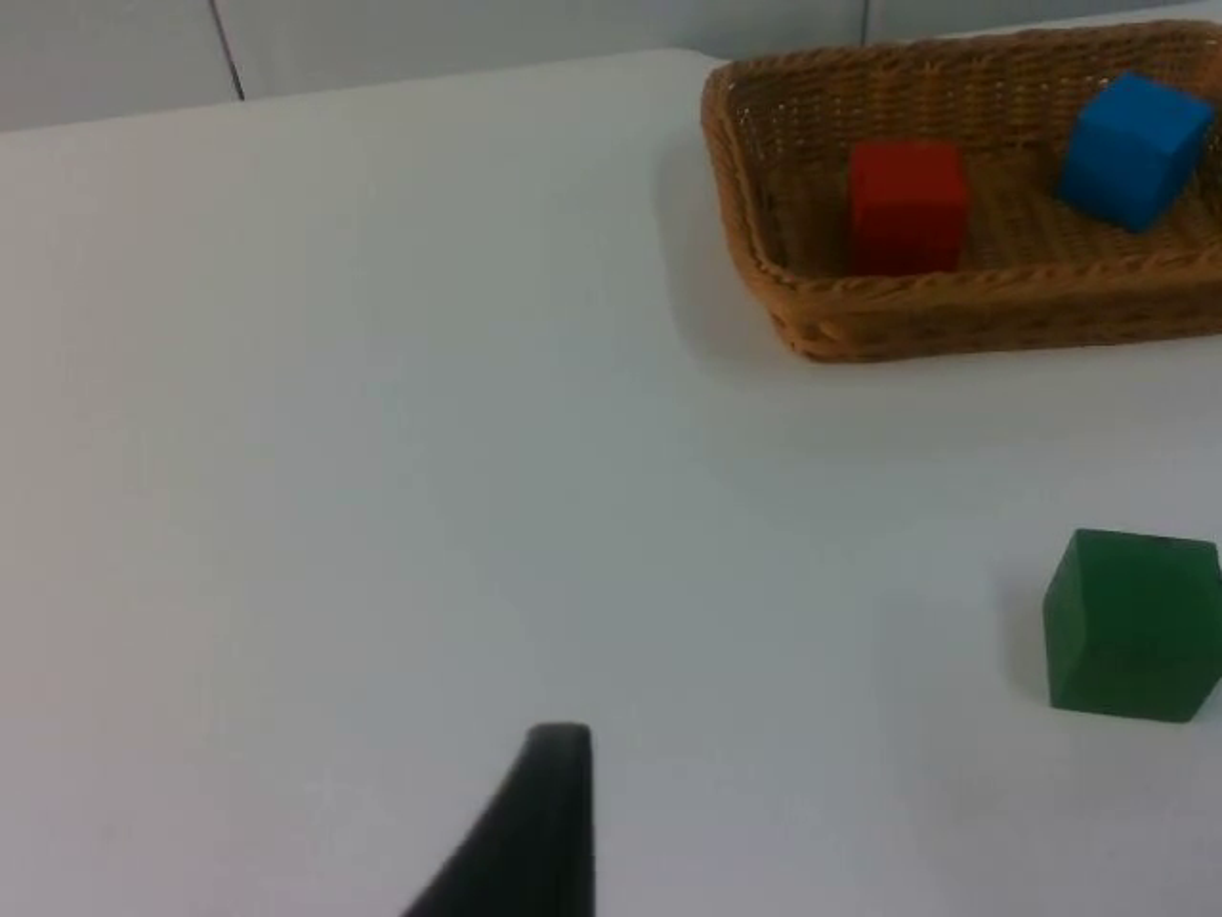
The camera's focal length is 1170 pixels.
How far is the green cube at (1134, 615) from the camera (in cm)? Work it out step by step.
Actual size ≈ 6.7 cm
Opposite edges: (1124, 718), (1142, 535)
Size in the image = sqrt((1142 - 1124)^2 + (718 - 535)^2) = 184 px
Depth = focal length * actual size / size in the image = 1170 * 6.7 / 184 = 42.6 cm
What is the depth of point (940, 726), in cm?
43.6
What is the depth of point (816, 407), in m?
0.541
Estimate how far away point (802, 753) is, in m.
0.430
